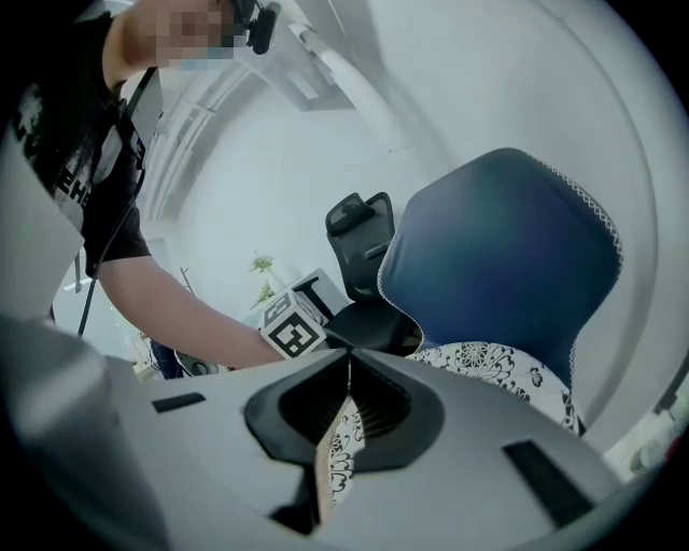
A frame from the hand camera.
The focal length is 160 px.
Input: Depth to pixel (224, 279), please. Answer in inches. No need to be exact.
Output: 72 inches
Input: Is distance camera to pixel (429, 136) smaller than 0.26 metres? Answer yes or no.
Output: no
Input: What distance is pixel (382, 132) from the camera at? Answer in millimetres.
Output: 505 millimetres
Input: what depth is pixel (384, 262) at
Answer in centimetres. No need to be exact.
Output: 42 centimetres
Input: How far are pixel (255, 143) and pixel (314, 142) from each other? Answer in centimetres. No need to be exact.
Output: 68 centimetres
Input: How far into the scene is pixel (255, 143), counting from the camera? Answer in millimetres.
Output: 1199 millimetres
